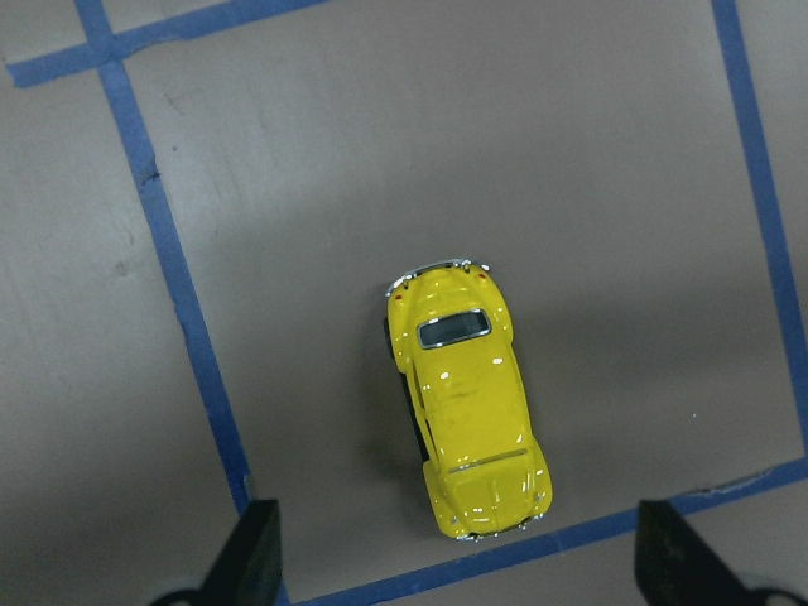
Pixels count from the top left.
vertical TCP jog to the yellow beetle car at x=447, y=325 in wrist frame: 0.045 m up
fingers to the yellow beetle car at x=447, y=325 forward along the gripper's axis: 0.051 m
